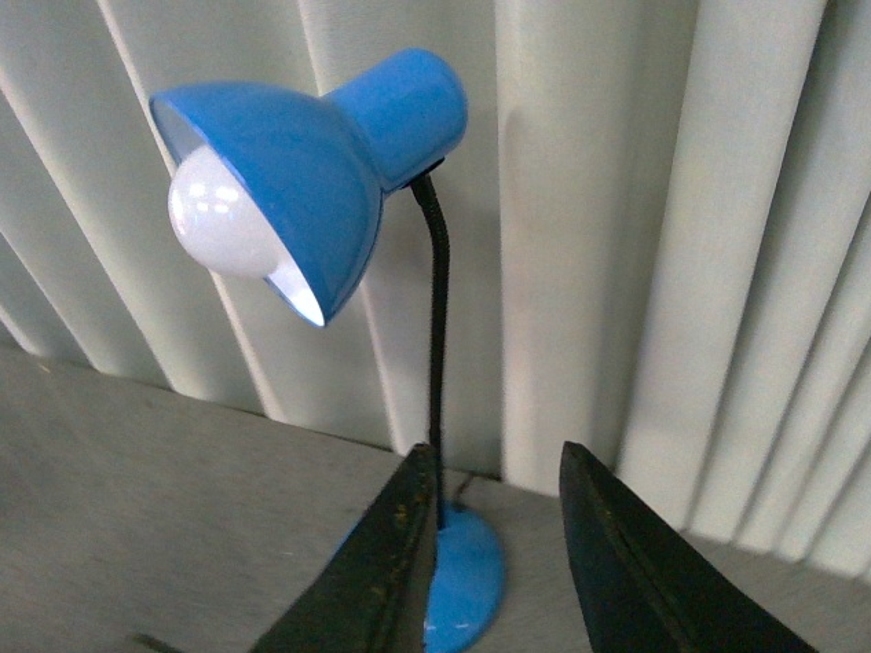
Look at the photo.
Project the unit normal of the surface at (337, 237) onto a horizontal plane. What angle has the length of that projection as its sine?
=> 88 deg
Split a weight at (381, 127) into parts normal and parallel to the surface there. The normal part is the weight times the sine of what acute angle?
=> 30 deg
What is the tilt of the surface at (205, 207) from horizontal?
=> 75 deg
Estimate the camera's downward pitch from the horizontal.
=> 33 deg
